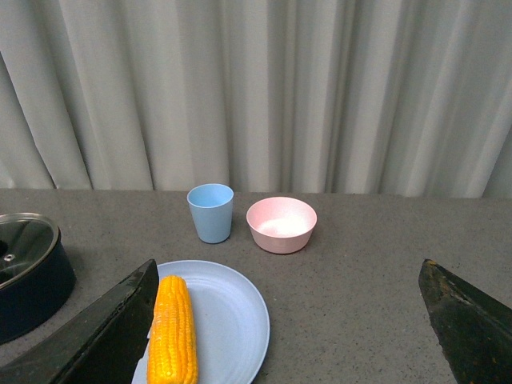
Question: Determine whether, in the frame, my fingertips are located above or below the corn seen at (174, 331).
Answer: Above

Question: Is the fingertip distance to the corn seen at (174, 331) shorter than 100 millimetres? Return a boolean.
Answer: False

